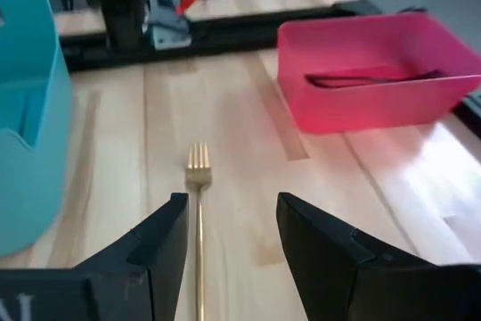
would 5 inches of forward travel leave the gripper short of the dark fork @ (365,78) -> Yes.
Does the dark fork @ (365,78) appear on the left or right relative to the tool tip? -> Right.
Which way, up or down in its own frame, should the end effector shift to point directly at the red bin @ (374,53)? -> Up.
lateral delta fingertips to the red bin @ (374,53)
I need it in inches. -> Right by 8.0 inches.
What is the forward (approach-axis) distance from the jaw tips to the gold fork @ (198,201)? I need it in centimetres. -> About 13.9 centimetres.
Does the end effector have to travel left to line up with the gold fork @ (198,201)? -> Yes.
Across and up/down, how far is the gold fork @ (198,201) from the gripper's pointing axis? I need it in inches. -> Left by 0.9 inches; down by 2.9 inches.
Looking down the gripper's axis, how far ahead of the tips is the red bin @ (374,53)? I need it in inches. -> About 12.2 inches.
